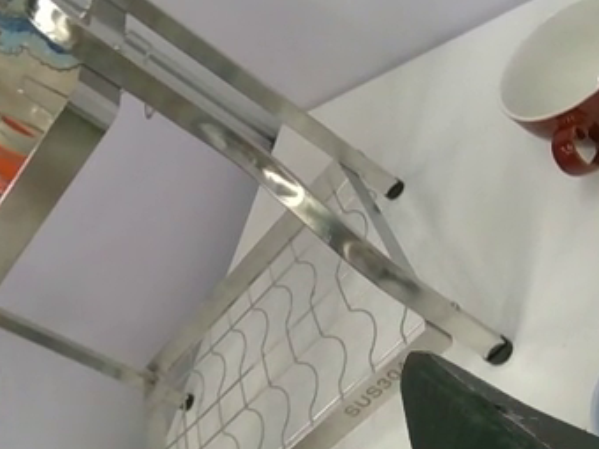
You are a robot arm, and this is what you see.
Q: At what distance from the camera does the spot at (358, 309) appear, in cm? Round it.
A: About 63 centimetres
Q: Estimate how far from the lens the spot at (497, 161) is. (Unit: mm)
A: About 666 millimetres
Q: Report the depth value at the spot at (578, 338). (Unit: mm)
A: About 503 millimetres
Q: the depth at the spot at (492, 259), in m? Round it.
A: About 0.61 metres
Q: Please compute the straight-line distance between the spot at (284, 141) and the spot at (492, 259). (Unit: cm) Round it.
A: About 50 centimetres
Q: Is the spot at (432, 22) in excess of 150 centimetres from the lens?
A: No
